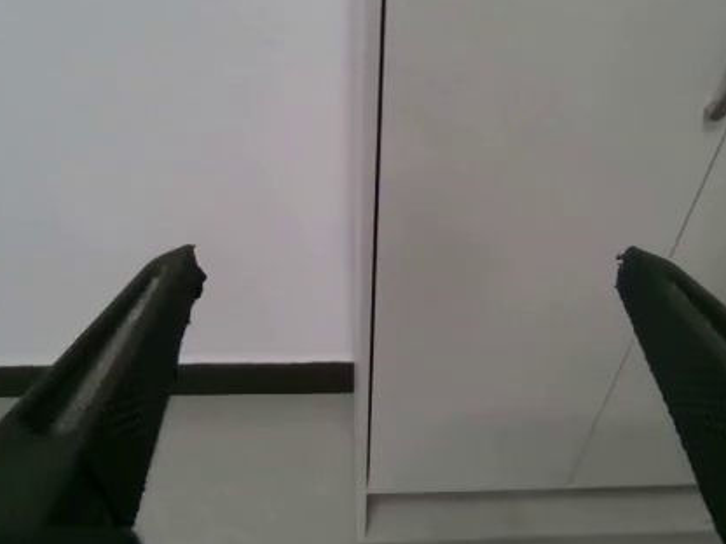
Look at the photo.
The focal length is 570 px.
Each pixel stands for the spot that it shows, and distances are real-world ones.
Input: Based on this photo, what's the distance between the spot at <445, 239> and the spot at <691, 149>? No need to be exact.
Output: about 17 centimeters
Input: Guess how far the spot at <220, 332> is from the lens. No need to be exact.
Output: about 76 centimeters
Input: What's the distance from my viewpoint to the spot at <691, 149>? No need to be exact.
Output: about 37 centimeters
